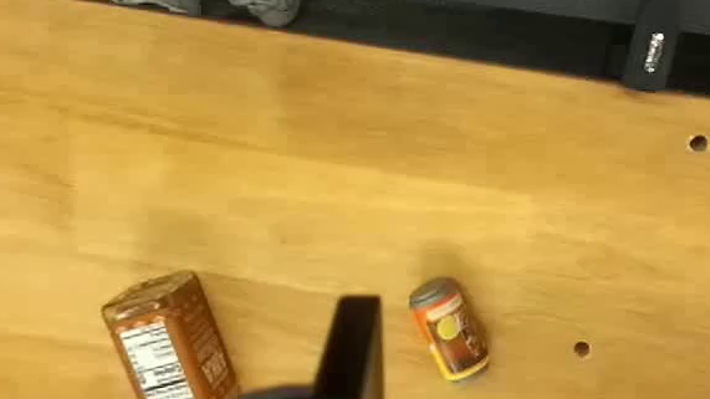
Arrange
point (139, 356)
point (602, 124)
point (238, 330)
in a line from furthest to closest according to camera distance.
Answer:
1. point (238, 330)
2. point (139, 356)
3. point (602, 124)

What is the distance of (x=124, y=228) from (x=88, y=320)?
0.214ft

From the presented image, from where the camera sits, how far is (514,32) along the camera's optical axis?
1.23m

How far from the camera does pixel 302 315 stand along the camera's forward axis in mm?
540

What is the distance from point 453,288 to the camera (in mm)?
498

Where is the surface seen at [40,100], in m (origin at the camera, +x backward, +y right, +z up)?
(-0.544, -0.176, 0.056)

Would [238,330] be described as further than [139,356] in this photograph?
Yes

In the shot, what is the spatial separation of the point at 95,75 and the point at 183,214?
9.1cm

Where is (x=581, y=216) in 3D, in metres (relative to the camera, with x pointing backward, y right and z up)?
(-0.490, 0.124, -0.009)

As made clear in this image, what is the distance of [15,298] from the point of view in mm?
578

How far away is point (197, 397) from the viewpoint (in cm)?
51.9

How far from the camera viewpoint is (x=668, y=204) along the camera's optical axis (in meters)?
0.48

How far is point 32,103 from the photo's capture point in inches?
21.49

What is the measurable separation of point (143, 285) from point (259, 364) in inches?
3.20

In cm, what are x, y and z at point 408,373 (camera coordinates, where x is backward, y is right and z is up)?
(-53.5, 3.2, -10.3)

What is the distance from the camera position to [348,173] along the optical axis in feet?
1.68

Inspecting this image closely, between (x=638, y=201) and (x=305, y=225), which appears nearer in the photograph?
(x=638, y=201)

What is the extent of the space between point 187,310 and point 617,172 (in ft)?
0.83

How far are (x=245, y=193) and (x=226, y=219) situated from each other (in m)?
0.02

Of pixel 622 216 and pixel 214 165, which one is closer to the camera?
pixel 622 216

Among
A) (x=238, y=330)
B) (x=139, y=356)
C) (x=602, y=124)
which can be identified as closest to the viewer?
(x=602, y=124)

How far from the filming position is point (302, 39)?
501 mm

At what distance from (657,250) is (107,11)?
32.8 cm
